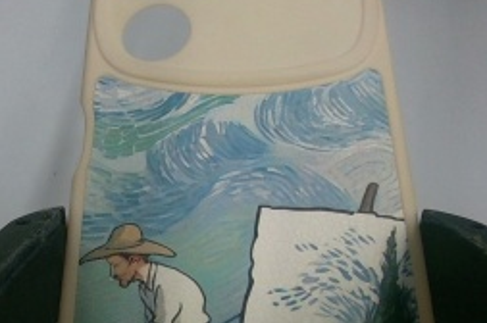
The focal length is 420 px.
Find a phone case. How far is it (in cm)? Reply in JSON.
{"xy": [247, 322], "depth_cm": 7.7}
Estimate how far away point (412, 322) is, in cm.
7.8
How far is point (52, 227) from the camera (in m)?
0.079
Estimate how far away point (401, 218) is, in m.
0.085
